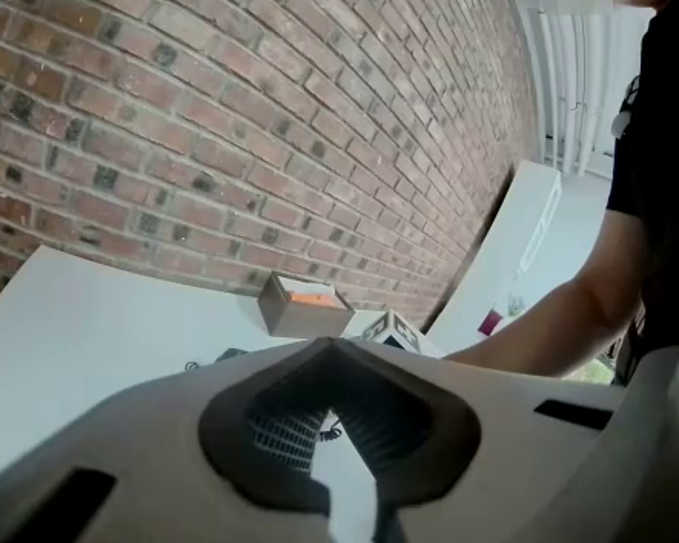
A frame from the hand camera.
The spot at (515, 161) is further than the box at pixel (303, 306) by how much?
0.831 meters.
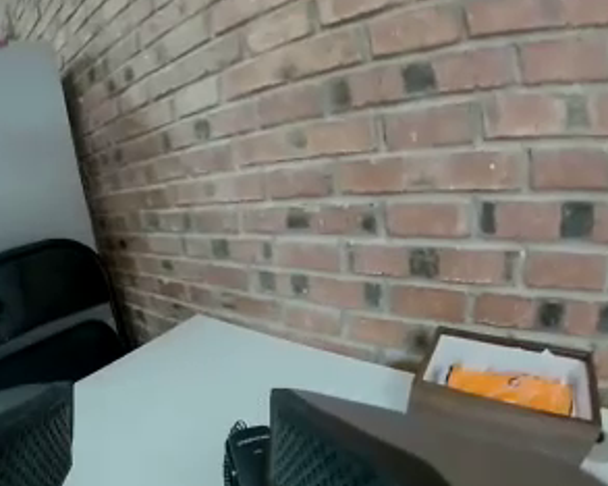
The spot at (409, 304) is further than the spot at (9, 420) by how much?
0.446 meters.
